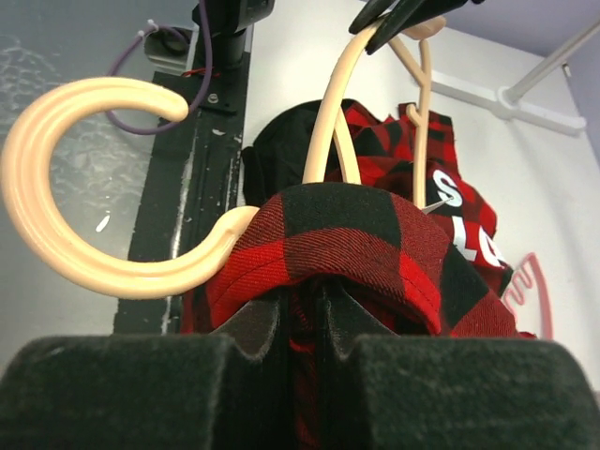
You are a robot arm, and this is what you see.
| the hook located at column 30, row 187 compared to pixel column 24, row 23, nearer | hook located at column 30, row 187 |
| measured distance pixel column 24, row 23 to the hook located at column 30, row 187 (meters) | 0.549 |
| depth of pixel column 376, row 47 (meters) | 0.197 |
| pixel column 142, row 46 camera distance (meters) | 0.514 |
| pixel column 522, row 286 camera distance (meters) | 0.543 |
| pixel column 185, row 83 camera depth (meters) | 0.505 |
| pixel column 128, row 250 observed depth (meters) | 0.398 |
